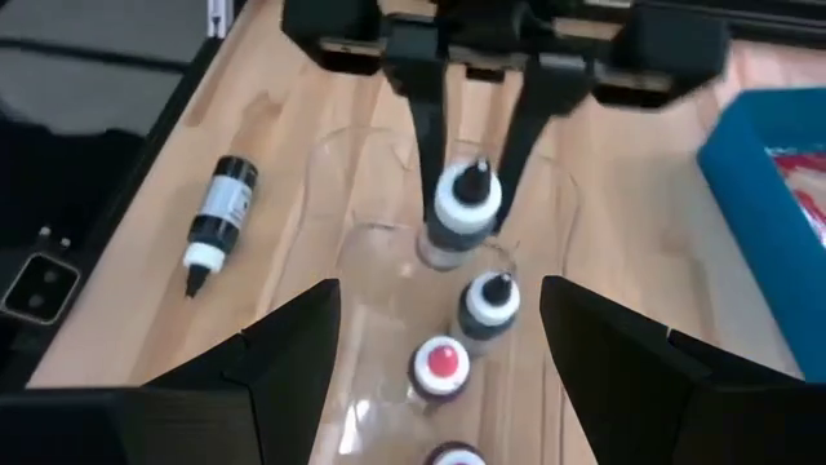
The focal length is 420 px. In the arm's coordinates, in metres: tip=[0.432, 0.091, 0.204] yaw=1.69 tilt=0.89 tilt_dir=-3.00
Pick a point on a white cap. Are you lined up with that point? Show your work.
White cap: pixel (440, 361)
Where the gripper would land if lowered vertically: (441, 380)
Offset right in the image ≈ 0.000 m
Offset up in the image ≈ 0.009 m
Image right, in the arm's axes = (cos(yaw), sin(yaw)) = (cos(1.69), sin(1.69)) = (-0.119, 0.993)
Image up, in the arm's axes = (-sin(yaw), cos(yaw)) = (-0.993, -0.119)
Move = offset right × image right + offset up × image up = 0.000 × (-0.119, 0.993) + 0.009 × (-0.993, -0.119) = (-0.009, -0.001) m
New position = tip + move = (0.432, 0.091) + (-0.009, -0.001) = (0.423, 0.090) m
Distance to move = √((-0.009)² + (-0.001)²) = 0.009 m
Lined up (within 0.02 m)? 0.009 < 0.02, so yes
